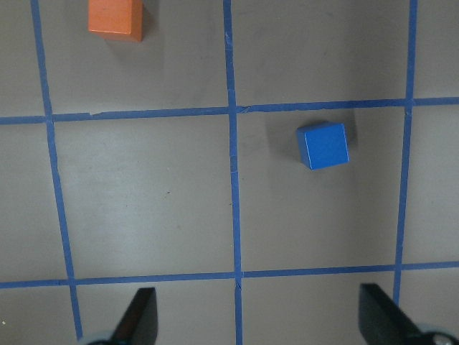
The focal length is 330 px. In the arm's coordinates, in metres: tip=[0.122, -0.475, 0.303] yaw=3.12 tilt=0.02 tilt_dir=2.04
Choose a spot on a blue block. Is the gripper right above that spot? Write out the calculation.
Blue block: at (323, 144)
Going straight down, the gripper lands at: (237, 185)
Offset right in the image ≈ 0.104 m
Offset up in the image ≈ 0.058 m
Image right, in the arm's axes = (cos(yaw), sin(yaw)) = (cos(3.12), sin(3.12)) = (-1.000, 0.022)
Image up, in the arm's axes = (-sin(yaw), cos(yaw)) = (-0.022, -1.000)
Move = offset right × image right + offset up × image up = 0.104 × (-1.000, 0.022) + 0.058 × (-0.022, -1.000) = (-0.105, -0.056) m
Goal = tip + move = (0.122, -0.475) + (-0.105, -0.056) = (0.017, -0.531) m
Distance to move = √((-0.105)² + (-0.056)²) = 0.119 m
Lined up (within 0.02 m)? 0.119 ≥ 0.02, so no
